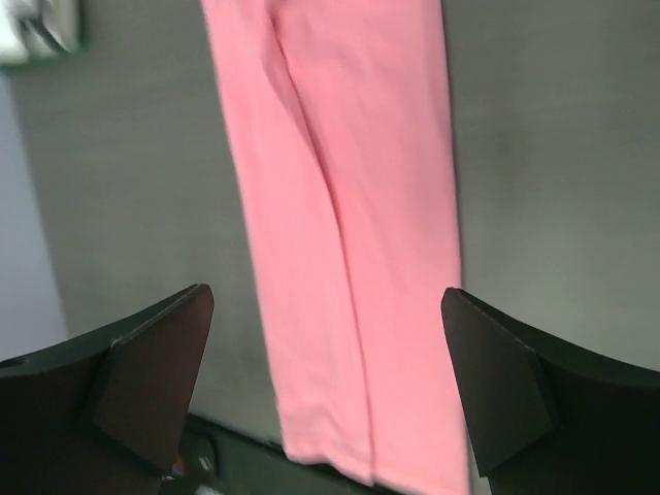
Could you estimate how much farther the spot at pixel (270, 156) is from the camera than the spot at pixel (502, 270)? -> Approximately 8.7 cm.
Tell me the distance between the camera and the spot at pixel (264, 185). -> Approximately 38.4 cm.
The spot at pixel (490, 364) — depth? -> Approximately 10.4 cm.
